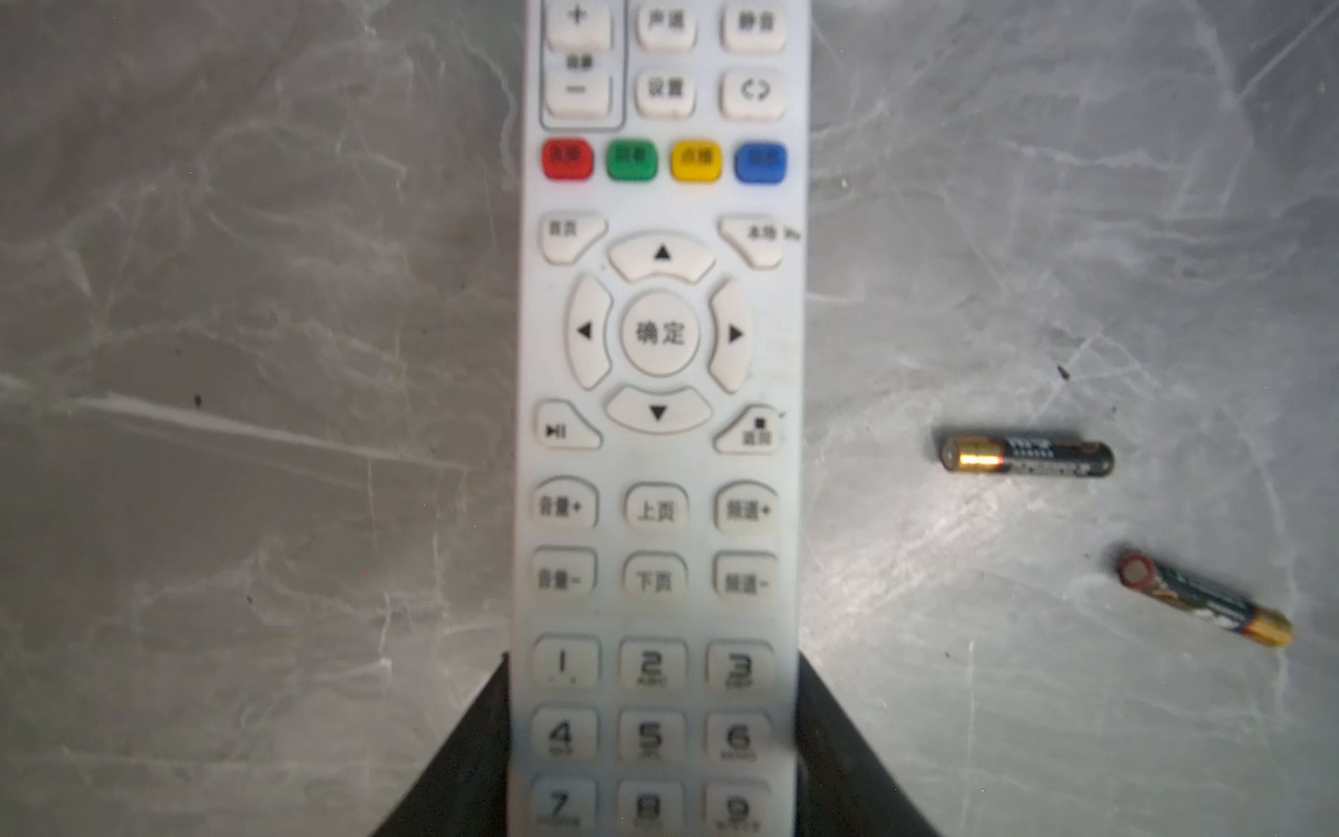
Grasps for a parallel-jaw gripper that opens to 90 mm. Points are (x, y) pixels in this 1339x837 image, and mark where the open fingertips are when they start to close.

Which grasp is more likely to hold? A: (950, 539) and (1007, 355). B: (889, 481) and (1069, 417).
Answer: A

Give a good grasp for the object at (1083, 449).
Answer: [[1010, 506], [1020, 395]]

